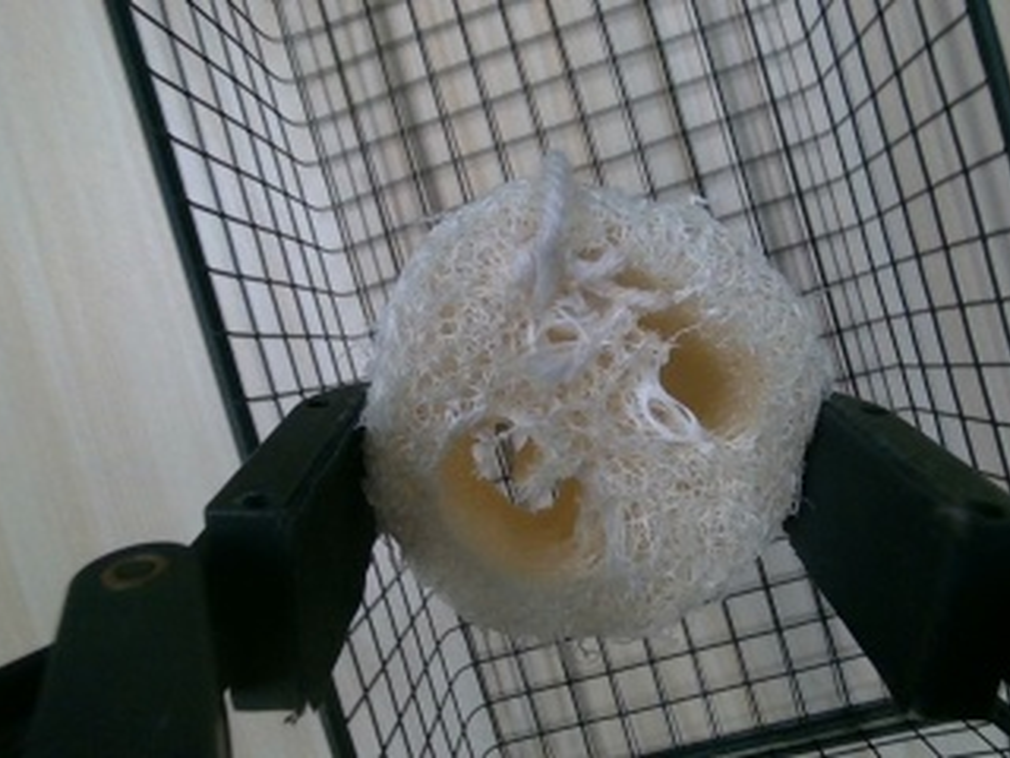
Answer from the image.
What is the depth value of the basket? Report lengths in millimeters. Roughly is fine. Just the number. 189
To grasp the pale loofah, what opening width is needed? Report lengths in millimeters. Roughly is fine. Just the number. 53
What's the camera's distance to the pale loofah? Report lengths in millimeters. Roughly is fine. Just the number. 73
